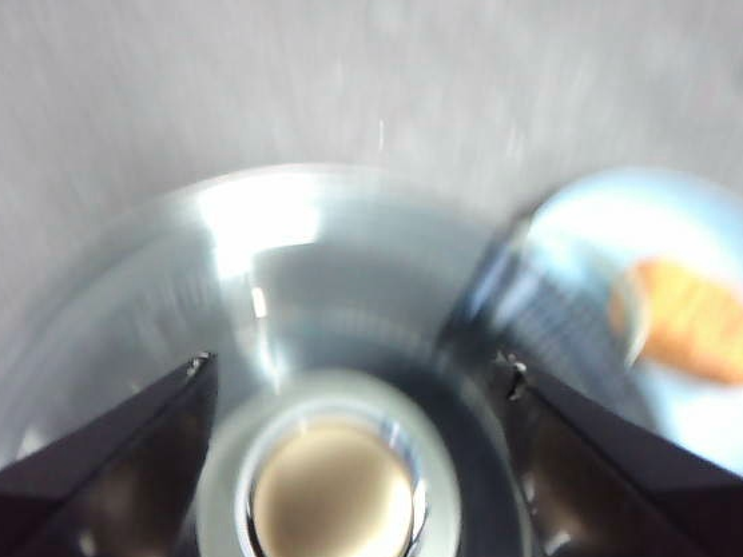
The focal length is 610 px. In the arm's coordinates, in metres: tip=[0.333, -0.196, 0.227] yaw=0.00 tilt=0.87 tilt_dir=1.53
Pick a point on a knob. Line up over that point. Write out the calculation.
Knob: pixel (326, 501)
Going straight down, the gripper lands at: (351, 405)
Gap right in the image ≈ -0.006 m
Gap up in the image ≈ -0.024 m
Image right, in the arm's axes = (cos(yaw), sin(yaw)) = (cos(0.00), sin(0.00)) = (1.000, 0.000)
Image up, in the arm's axes = (-sin(yaw), cos(yaw)) = (0.000, 1.000)
Move = gap right · image right + gap up · image up = -0.006 · (1.000, 0.000) + (-0.024) · (0.000, 1.000) = (-0.006, -0.024) m
New position = tip + move = (0.333, -0.196) + (-0.006, -0.024) = (0.327, -0.220) m
Distance to move = √((-0.006)² + (-0.024)²) = 0.025 m
Lined up before the move (within 0.02 m)? 0.025 ≥ 0.02, so no
